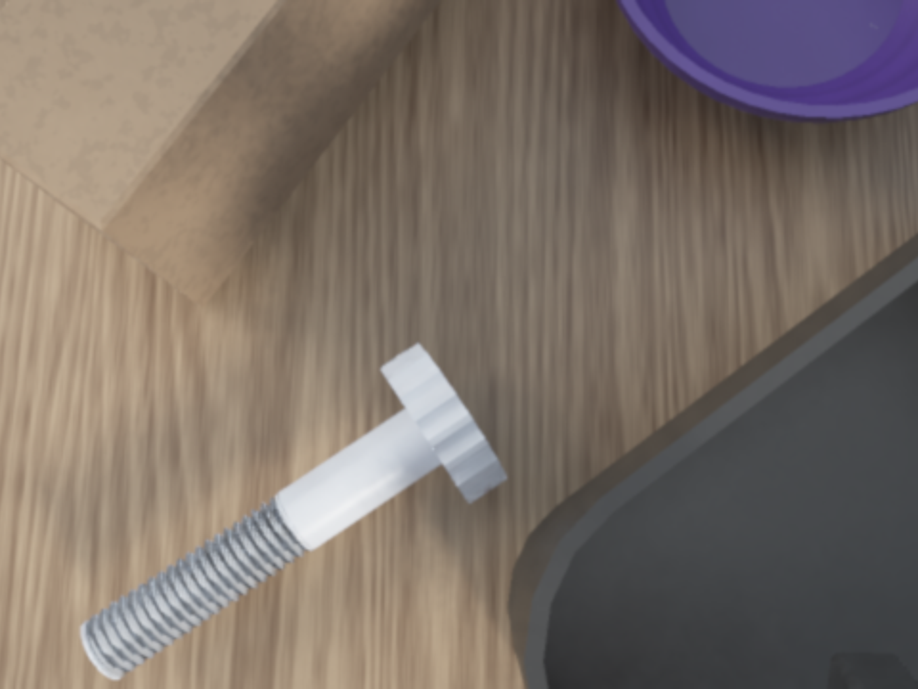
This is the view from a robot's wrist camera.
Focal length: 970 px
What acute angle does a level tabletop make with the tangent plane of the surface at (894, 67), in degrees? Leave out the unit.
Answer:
49
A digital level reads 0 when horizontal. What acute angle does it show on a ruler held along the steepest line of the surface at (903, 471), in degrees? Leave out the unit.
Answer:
0
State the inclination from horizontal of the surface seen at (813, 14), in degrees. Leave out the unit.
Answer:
0
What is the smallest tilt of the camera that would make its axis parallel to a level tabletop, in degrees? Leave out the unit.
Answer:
80
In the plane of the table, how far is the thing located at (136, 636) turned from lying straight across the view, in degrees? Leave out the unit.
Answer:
34
